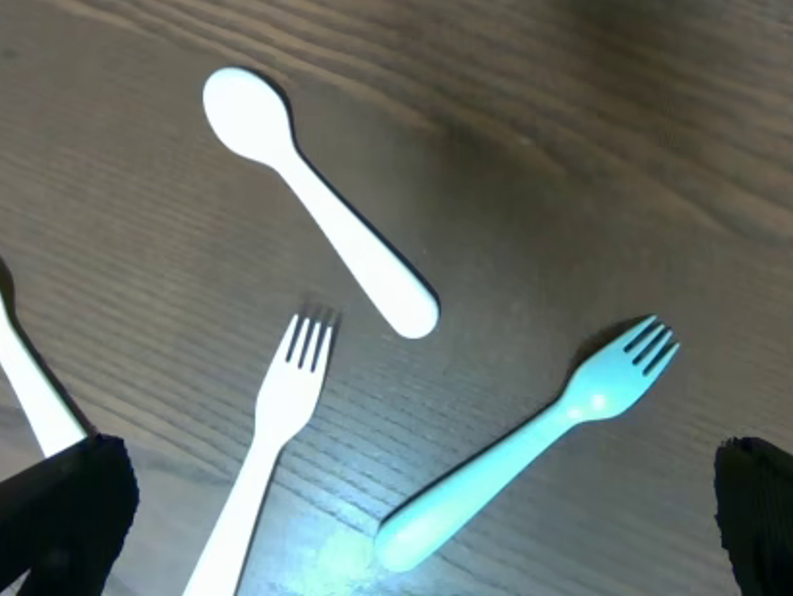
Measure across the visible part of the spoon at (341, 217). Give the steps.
Physical span ≈ 15.8 cm
Edge pixels: (211, 75), (436, 321)
Span in the image = √((436 − 211)² + (321 − 75)²) = 333 px
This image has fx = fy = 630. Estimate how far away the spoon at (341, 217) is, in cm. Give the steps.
Depth = focal length × physical span ÷ span in the image = 630 × 15.8 ÷ 333 = 29.9 cm
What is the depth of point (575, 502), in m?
0.27
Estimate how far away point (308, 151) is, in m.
0.30
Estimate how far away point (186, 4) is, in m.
0.31
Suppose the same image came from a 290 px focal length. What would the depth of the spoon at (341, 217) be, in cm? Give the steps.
Depth = focal length × physical span ÷ span in the image = 290 × 15.8 ÷ 333 = 13.8 cm
